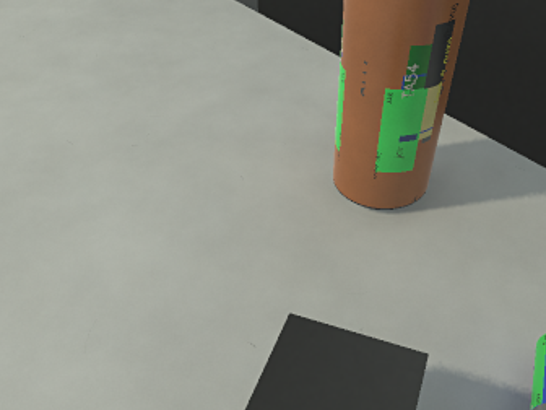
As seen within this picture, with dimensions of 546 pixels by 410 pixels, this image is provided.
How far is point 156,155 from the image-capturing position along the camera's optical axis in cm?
33.8

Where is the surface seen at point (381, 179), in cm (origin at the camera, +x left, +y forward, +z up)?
(-5.5, 27.7, 1.2)

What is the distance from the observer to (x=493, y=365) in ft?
0.731

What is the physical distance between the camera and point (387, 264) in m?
0.267

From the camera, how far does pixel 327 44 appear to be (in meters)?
0.896

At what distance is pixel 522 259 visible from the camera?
0.874ft

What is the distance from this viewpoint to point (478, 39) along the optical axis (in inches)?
26.28

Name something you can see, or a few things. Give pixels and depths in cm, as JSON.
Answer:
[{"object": "can", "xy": [400, 46], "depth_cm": 23.1}]

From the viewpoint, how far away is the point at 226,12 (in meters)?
0.491

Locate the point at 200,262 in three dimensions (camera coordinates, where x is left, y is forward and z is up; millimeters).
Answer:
(36, 271, -29)

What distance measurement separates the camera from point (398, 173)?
27.4cm
